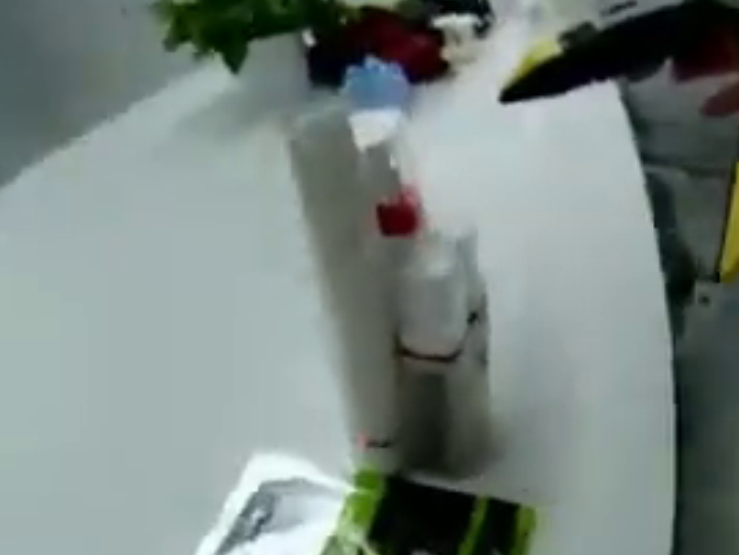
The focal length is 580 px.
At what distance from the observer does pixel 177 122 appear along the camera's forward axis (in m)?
1.117

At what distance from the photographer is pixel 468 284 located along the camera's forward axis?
26.6cm

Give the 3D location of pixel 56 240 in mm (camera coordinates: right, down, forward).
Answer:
(-406, -65, 697)

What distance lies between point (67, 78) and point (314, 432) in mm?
2817

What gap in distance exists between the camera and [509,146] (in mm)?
689

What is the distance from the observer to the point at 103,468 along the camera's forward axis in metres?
0.326

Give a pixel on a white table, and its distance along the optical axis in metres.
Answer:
(34,377), 0.423 metres

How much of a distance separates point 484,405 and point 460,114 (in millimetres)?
602

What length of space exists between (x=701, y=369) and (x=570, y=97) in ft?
2.095

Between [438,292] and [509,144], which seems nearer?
[438,292]

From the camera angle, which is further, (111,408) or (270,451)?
(111,408)

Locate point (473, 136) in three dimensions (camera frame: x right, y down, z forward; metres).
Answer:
(0.139, -0.185, 0.734)

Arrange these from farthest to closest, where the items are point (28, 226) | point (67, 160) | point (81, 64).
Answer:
point (81, 64) > point (67, 160) > point (28, 226)

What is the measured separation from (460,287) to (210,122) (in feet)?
2.993

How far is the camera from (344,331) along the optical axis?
244 millimetres

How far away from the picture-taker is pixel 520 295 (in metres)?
0.427

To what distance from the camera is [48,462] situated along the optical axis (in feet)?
1.100

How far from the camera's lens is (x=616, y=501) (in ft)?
0.878
